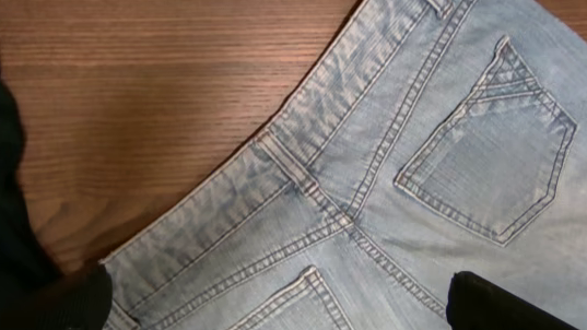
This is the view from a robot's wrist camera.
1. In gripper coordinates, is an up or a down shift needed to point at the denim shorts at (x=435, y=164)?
Down
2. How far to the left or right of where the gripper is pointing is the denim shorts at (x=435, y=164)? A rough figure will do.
Right 12 centimetres
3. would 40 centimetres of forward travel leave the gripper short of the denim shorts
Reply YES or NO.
NO
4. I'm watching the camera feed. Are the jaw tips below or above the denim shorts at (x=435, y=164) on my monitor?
Below
